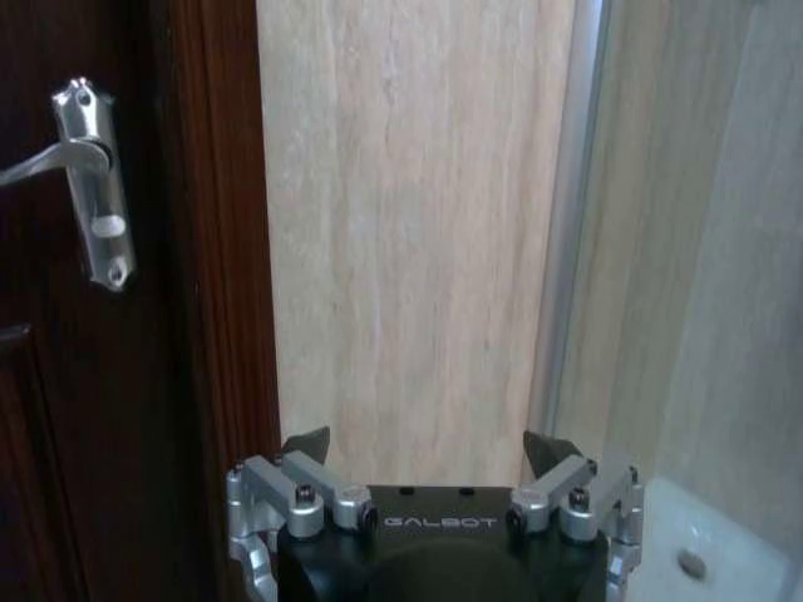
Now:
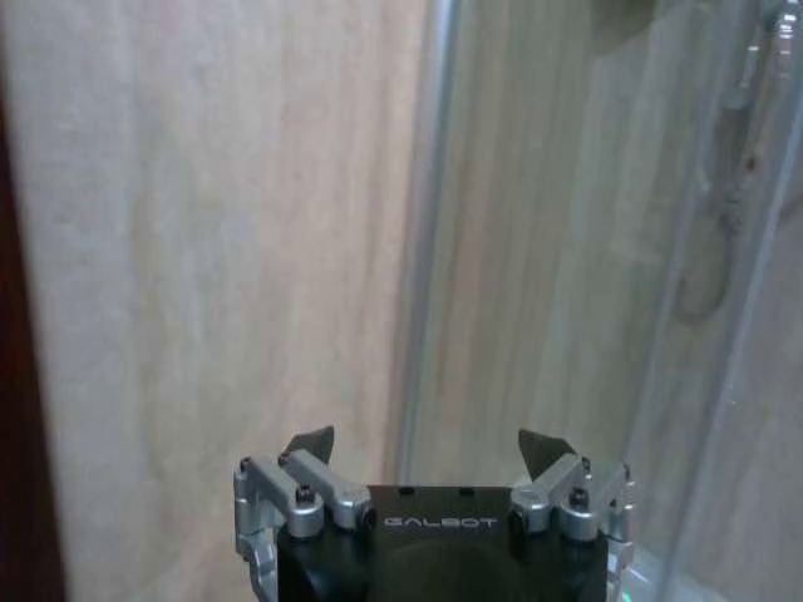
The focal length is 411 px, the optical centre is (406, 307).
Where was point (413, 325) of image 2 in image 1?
[558, 314]
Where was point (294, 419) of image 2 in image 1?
[449, 406]
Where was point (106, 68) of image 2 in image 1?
[320, 93]
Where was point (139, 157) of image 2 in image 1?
[341, 168]
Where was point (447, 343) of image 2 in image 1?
[596, 332]
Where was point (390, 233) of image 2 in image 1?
[537, 223]
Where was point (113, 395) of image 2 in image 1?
[317, 381]
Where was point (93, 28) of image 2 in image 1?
[313, 60]
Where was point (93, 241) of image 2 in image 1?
[307, 246]
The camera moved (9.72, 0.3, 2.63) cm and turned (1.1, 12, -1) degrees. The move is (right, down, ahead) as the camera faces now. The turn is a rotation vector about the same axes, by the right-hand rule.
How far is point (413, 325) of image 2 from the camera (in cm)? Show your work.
In image 1: (558, 314)
Lens distortion: small
Without the rotation = (558, 314) rotated by (-1.1, -12, 1) degrees = (466, 323)
Shift in x = 466 - 413 = 53 px
Pixels from centre = 466 - 406 = 60 px
Depth = (focal length × move right - pixels from centre × move ahead) / shift = (411 × 9.72 - 60 × 2.63) / 53 = (3994.92 - 157.8) / 53 = 3837.12 / 53 = 72.4 cm
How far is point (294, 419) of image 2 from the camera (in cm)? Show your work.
In image 1: (449, 406)
Lens distortion: small, but non-square pixels can throw off triangulation
Estimated depth ≈ 60.5 cm
